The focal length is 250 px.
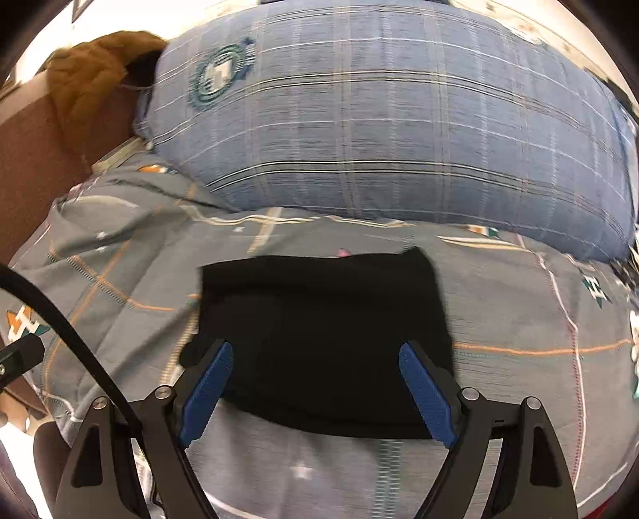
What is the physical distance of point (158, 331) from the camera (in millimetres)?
249

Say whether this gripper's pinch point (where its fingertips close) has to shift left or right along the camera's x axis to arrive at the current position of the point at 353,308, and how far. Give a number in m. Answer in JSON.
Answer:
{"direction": "right", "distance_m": 0.027}

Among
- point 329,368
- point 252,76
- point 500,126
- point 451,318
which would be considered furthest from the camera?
point 252,76

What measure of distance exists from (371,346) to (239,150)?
384 mm

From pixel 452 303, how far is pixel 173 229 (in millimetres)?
433

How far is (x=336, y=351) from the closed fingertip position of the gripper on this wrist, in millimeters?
48

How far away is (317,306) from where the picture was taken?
0.191m

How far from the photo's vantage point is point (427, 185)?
0.345 m

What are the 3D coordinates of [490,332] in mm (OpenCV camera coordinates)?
(180, 63, 203)

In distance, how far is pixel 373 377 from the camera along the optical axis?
0.159 meters

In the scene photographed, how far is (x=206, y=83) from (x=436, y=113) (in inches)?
16.32

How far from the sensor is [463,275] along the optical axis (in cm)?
26.6

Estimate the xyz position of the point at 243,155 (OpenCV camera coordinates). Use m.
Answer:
(-0.129, -0.205, 0.385)

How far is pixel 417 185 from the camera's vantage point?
0.350 metres

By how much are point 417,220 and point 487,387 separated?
29.0 cm

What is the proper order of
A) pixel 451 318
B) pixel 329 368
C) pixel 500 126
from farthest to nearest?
pixel 500 126
pixel 451 318
pixel 329 368

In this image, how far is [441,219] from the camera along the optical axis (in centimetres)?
37.4

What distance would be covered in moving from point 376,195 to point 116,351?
446 mm

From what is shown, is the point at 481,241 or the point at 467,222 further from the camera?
the point at 467,222

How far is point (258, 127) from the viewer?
0.358 meters

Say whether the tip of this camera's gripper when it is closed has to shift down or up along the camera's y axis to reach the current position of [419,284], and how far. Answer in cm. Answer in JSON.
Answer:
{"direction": "up", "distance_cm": 2.6}

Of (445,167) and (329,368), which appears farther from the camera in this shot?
(445,167)

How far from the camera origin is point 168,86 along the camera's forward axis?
1.120 ft

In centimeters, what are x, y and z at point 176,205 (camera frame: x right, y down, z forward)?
(-25.4, -12.2, 38.4)

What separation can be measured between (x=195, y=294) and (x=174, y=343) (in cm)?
7.4

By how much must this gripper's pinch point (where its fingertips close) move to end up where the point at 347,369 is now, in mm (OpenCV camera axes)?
(20, 32, 34)

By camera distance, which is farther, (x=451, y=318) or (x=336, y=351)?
(x=451, y=318)
